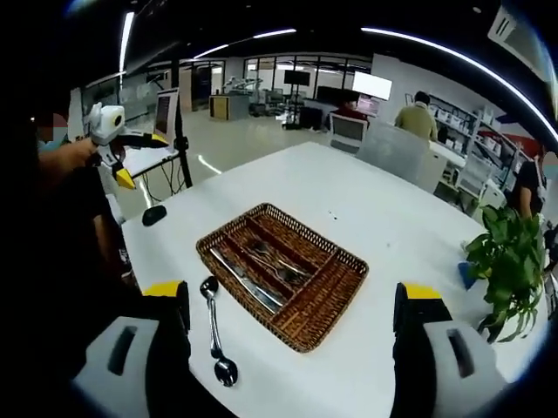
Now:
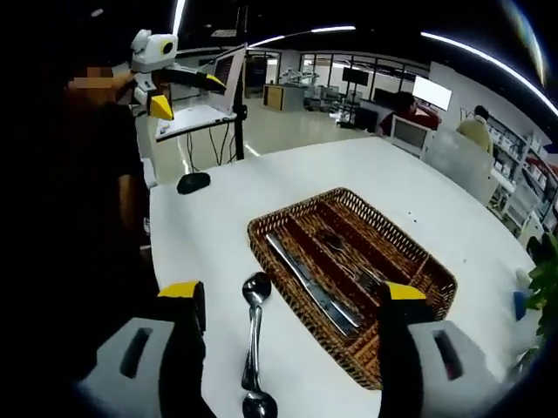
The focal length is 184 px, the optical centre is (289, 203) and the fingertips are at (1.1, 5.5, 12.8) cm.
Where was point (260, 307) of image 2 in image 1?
[213, 299]
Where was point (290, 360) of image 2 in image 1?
[239, 333]
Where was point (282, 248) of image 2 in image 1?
[223, 257]
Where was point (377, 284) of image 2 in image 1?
[294, 274]
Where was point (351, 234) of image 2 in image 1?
[271, 240]
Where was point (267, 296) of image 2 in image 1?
[216, 291]
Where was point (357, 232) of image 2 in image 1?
[275, 237]
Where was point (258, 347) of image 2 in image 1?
[217, 327]
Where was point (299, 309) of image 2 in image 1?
[238, 297]
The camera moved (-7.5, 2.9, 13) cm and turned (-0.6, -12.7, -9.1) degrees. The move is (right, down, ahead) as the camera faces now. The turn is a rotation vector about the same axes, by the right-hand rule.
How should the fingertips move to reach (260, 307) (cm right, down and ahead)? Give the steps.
In image 1: (213, 299)
Lens distortion: too large to triangulate
Depth by eye ≈ 24.5 cm
Right of the camera ≈ -4.4 cm
Down from the camera ≈ 15.9 cm
From the fingertips = (right, down, depth) - fingertips = (-4.4, 15.9, 24.5) - (1.1, 5.5, 12.8) = (-5.5, 10.4, 11.7) cm
If I closed now, would that point be between the fingertips? no
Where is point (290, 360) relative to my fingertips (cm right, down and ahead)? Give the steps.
In image 1: (239, 333)
Lens distortion: too large to triangulate
Depth by eye ≈ 18.2 cm
Right of the camera ≈ 0.2 cm
Down from the camera ≈ 21.6 cm
From the fingertips = (right, down, depth) - fingertips = (0.2, 21.6, 18.2) - (1.1, 5.5, 12.8) = (-0.9, 16.1, 5.4) cm
If I closed now, would that point be between the fingertips? no
